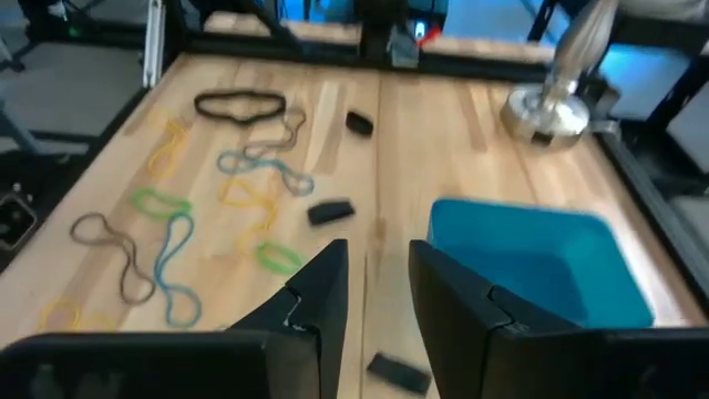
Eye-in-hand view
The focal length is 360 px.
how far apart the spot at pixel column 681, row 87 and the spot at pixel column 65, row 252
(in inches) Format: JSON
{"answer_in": 87.0}

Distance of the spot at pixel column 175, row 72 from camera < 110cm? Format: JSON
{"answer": true}

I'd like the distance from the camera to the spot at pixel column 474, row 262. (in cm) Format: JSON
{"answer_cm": 40.3}

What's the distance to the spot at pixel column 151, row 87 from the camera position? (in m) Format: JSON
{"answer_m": 0.590}

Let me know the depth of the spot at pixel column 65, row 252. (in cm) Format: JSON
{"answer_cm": 37.6}

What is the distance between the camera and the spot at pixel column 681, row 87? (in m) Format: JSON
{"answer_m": 1.588}

